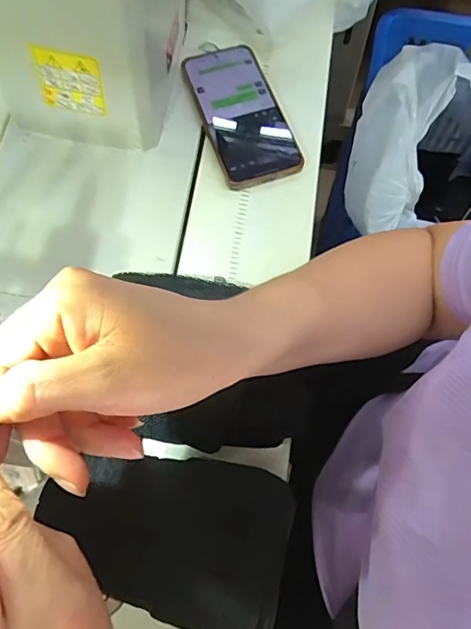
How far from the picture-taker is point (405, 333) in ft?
1.077

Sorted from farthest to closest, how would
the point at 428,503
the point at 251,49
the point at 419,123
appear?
the point at 419,123 > the point at 251,49 > the point at 428,503

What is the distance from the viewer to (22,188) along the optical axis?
16.21 inches

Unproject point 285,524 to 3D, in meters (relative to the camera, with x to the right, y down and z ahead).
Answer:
(0.033, 0.139, 0.315)

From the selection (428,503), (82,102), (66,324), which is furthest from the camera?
(82,102)

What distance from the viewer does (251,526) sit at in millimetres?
314

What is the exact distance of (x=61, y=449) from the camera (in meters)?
0.195

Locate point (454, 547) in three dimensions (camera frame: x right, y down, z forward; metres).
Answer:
(0.095, 0.101, 0.206)

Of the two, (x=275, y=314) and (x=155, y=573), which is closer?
(x=275, y=314)

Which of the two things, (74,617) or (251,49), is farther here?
(251,49)

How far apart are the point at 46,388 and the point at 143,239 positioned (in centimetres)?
25.8

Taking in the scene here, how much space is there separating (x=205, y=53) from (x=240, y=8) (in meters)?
0.062

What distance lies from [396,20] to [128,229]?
0.581 metres

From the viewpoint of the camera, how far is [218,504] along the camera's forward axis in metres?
0.319

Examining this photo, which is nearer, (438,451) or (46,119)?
(438,451)

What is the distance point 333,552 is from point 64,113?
17.39 inches

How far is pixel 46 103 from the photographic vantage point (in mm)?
389

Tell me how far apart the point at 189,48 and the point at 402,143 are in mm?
273

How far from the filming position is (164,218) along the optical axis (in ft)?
1.387

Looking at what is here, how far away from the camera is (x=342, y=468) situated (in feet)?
1.392

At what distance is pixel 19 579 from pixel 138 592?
14.9 cm

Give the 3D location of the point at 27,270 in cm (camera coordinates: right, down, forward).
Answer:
(-17.1, -3.6, 38.8)

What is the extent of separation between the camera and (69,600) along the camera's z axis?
15.2cm
